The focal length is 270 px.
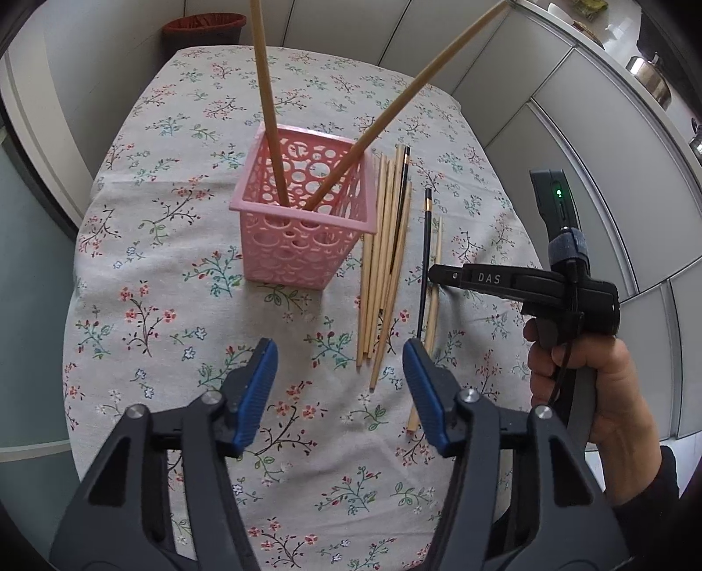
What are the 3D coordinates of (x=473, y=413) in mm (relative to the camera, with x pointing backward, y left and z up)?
(-62, -38, -39)

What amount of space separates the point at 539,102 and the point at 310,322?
1020mm

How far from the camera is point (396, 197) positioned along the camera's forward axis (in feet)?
0.95

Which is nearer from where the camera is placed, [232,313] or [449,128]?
[232,313]

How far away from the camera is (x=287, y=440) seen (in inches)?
6.65

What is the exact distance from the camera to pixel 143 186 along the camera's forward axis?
0.21 metres

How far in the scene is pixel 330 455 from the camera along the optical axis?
0.567 ft

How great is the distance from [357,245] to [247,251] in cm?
11.9

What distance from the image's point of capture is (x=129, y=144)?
0.711 feet

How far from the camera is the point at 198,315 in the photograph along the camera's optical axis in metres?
0.19

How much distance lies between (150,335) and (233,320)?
0.229 feet

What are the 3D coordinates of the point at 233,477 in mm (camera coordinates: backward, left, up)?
(-145, 76, -145)

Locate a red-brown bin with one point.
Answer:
[203,26]

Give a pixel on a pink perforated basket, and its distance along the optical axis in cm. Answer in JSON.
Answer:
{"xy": [303, 232], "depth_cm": 15.1}

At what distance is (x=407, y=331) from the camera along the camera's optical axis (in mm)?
235

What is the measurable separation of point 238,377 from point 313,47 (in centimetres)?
113.5

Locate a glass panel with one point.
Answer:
(26, 307)

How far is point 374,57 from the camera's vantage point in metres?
0.82

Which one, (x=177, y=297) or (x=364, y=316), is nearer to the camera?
(x=177, y=297)

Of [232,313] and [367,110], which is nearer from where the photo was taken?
[232,313]

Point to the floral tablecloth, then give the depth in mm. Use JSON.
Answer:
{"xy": [175, 330], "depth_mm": 176}
